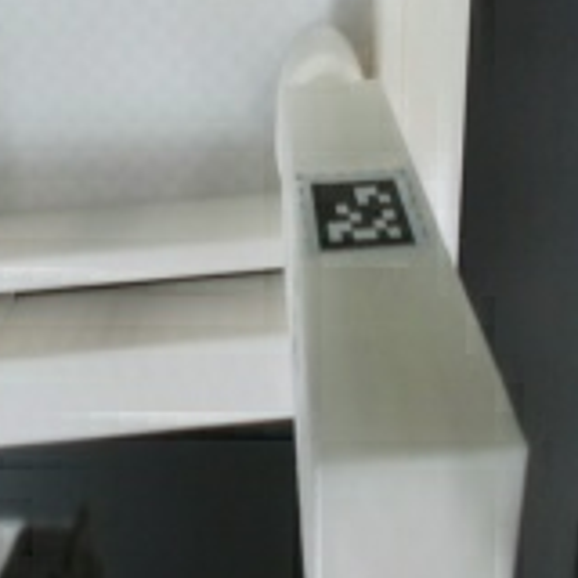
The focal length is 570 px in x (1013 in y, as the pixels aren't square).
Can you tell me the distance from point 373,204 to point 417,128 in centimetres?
7.1

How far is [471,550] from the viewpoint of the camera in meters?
0.086

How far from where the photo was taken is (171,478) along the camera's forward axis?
0.256 meters

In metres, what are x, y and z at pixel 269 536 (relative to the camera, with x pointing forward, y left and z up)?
(0.264, 0.009, -0.064)

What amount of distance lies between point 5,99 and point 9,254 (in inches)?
1.29

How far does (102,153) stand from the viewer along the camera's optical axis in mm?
217

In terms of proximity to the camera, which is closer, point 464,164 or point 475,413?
point 475,413

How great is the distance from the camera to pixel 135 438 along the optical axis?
25.0 cm

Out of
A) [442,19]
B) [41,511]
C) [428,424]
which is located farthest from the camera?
[41,511]

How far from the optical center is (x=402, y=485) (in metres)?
0.084

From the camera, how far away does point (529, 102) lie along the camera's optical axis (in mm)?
217

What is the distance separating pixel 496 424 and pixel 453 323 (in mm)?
17

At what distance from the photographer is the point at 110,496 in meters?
0.258

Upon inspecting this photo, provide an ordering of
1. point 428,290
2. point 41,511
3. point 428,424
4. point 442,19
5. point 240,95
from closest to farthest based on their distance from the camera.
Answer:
point 428,424, point 428,290, point 442,19, point 240,95, point 41,511

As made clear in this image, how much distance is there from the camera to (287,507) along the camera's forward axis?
0.855ft

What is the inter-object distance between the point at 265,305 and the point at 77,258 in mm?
68

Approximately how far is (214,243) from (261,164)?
0.031m

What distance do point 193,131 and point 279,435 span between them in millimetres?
85

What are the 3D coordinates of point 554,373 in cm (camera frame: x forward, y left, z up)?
(24.6, -11.5, -2.1)

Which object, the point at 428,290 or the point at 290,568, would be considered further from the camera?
the point at 290,568

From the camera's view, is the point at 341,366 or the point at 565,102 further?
the point at 565,102

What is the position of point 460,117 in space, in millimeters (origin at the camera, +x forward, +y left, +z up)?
(190, -58, 33)

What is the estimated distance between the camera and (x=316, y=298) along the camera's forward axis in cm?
10.7
